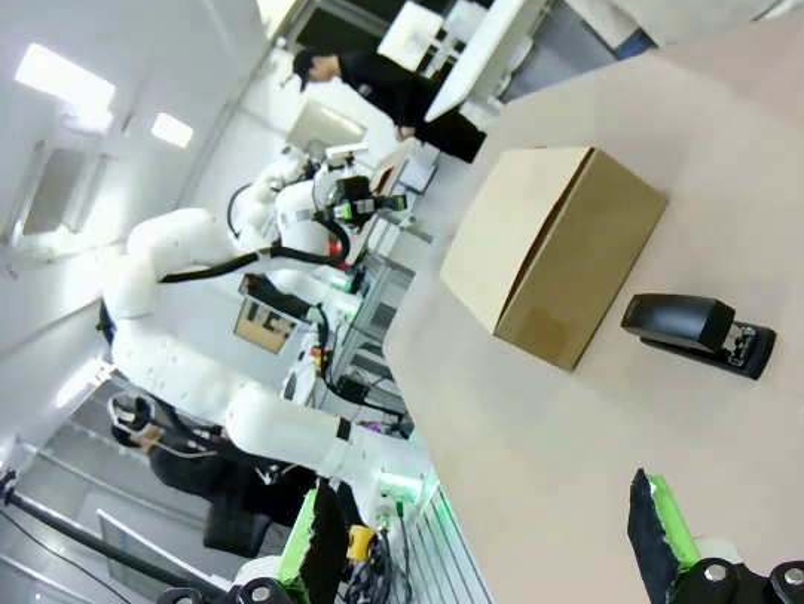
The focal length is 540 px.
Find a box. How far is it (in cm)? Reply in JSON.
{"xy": [559, 222], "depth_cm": 45.3}
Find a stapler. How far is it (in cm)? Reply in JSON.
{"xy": [691, 326], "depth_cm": 30.4}
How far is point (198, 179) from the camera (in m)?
5.347
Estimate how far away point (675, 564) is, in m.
0.101
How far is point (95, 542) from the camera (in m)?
0.540
